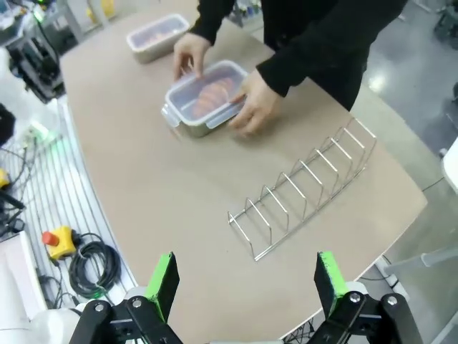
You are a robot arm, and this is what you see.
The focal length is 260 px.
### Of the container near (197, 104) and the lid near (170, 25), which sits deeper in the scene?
I'd go with the lid.

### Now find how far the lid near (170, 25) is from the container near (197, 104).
Roughly 40.5 cm.

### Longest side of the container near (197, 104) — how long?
It's 22.4 cm long.

